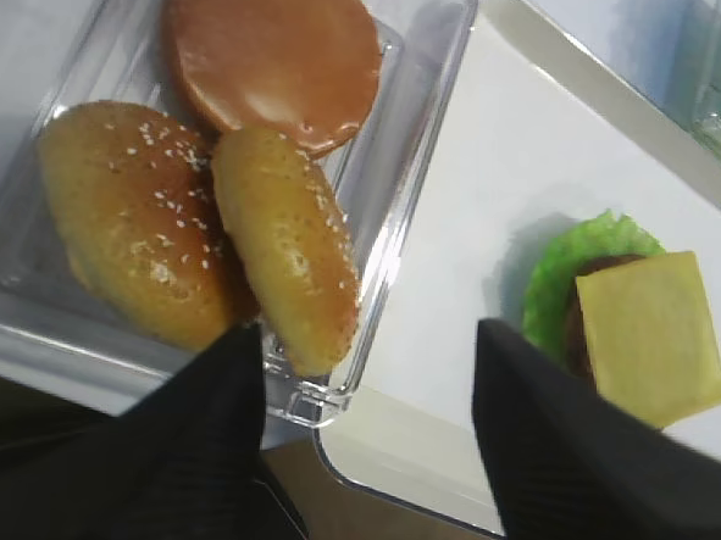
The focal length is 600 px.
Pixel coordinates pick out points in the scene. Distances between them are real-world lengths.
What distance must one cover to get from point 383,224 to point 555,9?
19.1 cm

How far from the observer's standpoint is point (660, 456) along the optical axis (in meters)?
0.071

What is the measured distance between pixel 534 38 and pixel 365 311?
0.606 feet

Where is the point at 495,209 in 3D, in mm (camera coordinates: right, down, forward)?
(75, -34, 329)

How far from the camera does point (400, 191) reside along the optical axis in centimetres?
29.2

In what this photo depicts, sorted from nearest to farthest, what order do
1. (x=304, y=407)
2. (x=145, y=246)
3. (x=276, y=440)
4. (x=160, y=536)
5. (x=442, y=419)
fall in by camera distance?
(x=160, y=536) < (x=145, y=246) < (x=304, y=407) < (x=276, y=440) < (x=442, y=419)

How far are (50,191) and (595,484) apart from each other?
0.154 m

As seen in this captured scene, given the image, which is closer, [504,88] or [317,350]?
[317,350]

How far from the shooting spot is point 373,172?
295 mm

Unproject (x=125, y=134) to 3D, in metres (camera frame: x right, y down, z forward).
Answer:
(-0.070, -0.040, 0.178)

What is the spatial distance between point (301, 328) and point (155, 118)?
8.3 centimetres

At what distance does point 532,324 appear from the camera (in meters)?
0.319

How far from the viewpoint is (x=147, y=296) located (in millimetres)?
166

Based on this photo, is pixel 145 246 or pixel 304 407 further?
pixel 304 407

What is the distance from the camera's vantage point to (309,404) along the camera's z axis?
225mm

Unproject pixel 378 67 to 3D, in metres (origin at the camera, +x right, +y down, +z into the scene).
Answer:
(0.009, -0.094, 0.276)

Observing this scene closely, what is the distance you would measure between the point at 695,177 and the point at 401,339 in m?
0.248

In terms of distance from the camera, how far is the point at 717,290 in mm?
418

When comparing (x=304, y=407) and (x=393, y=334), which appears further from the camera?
(x=393, y=334)

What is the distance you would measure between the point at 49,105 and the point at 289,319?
0.138 metres

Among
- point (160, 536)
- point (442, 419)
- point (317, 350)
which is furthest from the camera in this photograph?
point (442, 419)

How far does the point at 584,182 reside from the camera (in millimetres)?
361

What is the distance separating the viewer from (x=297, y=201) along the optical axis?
0.184 metres
